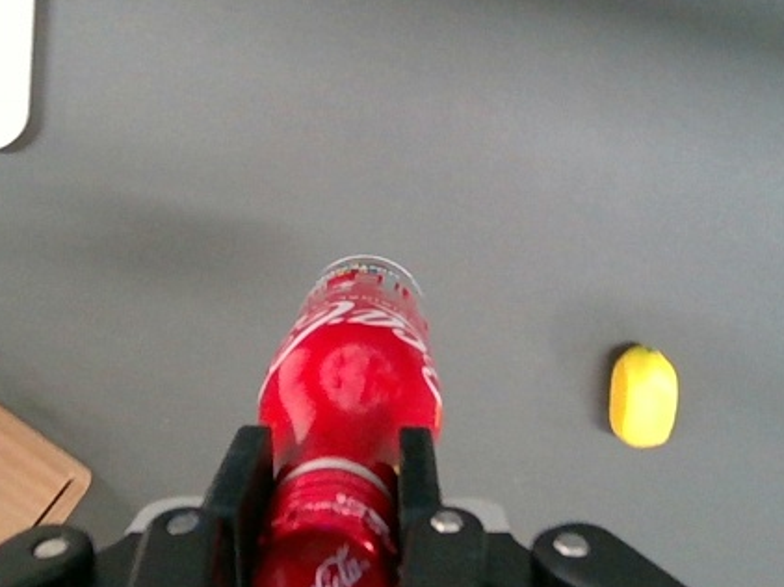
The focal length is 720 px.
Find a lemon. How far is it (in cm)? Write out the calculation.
Pixel: (643, 392)
Opposite edges: (643, 344), (643, 448)
Size in the image = 448 - 344 = 104 px
Real size ≈ 8.2 cm
Depth = focal length × real size / size in the image = 720 × 8.2 / 104 = 56.8 cm
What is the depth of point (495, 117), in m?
0.548
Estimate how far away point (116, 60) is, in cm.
54.6
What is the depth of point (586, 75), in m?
0.539
